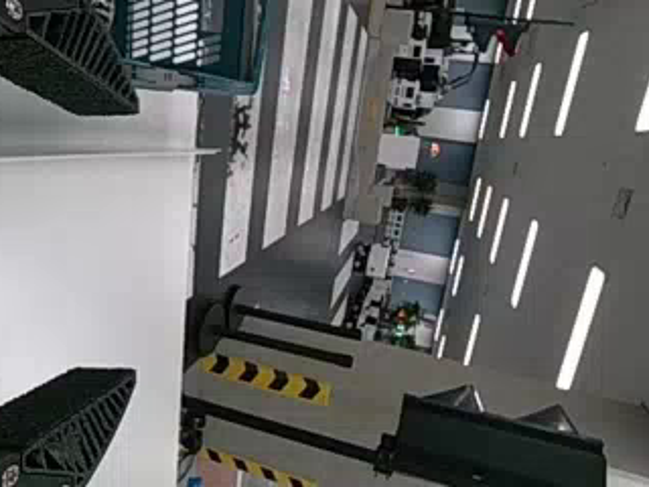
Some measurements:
Can you see whether pixel (291, 248) or pixel (258, 214) is farther from the camera?
a) pixel (258, 214)
b) pixel (291, 248)
b) pixel (291, 248)
is the camera less than 2 m away from pixel (568, 331)
a) Yes
b) No
b) No
Could you check which is nearer to the camera, pixel (499, 335) or pixel (199, 425)?
a) pixel (499, 335)
b) pixel (199, 425)
b) pixel (199, 425)
If you measured straight from pixel (289, 270) to pixel (291, 248) with a ruler, what would you get?
a) 0.16 m
b) 0.24 m
b) 0.24 m
